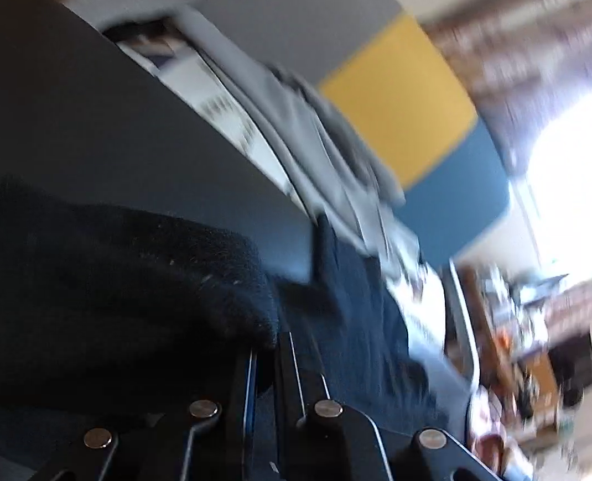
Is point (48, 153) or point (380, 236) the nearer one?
point (48, 153)

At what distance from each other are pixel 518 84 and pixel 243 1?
833mm

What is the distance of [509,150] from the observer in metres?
0.936

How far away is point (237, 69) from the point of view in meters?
0.607

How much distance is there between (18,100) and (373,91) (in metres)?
0.805

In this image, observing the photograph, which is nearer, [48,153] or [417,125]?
[48,153]

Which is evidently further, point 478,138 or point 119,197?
point 478,138

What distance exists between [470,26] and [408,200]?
616 mm

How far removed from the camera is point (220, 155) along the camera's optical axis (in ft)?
1.096

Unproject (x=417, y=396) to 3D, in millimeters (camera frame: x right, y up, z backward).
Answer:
(156, -193, -374)

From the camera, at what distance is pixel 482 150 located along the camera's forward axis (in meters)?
0.933

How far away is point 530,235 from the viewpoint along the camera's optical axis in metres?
1.397

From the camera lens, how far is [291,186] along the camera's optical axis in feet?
2.109

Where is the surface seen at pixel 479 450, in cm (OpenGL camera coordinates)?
(36.0, -39.2, -48.3)

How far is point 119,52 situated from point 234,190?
8.05 inches

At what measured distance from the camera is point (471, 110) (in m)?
0.886

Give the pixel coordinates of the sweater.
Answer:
(139, 274)

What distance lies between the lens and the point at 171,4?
20.71 inches
